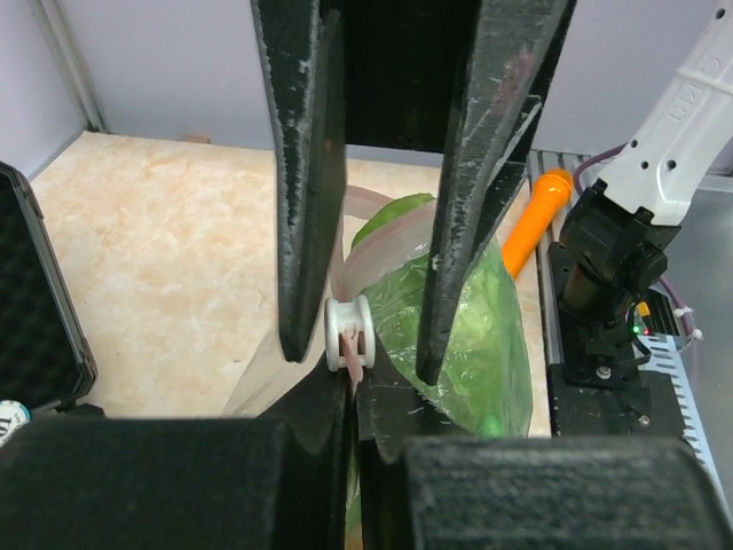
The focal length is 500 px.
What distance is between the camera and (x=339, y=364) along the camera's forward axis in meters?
0.11

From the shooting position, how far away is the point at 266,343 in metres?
0.51

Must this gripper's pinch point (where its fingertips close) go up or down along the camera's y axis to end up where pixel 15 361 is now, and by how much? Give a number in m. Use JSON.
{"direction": "down", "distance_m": 0.053}

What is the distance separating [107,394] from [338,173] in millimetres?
437

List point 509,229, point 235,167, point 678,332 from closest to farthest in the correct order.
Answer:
point 678,332
point 509,229
point 235,167

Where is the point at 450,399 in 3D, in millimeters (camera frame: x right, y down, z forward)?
(28, 42, 166)

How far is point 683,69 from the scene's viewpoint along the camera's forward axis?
0.39 meters

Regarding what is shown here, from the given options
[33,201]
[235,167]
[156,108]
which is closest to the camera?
[33,201]

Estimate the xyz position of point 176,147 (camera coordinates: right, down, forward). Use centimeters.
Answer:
(-29.7, -20.0, 76.6)

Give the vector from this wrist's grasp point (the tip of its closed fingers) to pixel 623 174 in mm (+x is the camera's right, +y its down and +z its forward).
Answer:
(221, -104, 273)

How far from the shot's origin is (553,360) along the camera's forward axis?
0.50 metres

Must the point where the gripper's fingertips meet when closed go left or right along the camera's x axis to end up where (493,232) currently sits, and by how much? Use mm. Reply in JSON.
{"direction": "right", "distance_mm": 36}

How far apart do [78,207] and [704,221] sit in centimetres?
83.3

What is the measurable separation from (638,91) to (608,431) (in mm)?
485

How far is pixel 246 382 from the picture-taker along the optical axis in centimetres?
47.4

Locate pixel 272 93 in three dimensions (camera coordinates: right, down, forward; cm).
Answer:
(-1.9, -3.6, 9.9)

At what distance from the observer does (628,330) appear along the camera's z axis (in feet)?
1.67

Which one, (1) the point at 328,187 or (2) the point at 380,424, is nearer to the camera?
(2) the point at 380,424

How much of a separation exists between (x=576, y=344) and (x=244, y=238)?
40.0cm

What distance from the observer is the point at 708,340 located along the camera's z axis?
51.5cm

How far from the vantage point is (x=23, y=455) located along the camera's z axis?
0.108ft

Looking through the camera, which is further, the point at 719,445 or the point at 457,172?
the point at 719,445

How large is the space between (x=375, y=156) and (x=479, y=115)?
0.68 m

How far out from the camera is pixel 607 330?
50.8cm

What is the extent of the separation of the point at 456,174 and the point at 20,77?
832 mm

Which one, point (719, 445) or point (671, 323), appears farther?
point (671, 323)

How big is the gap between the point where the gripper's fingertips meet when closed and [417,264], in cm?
4.3
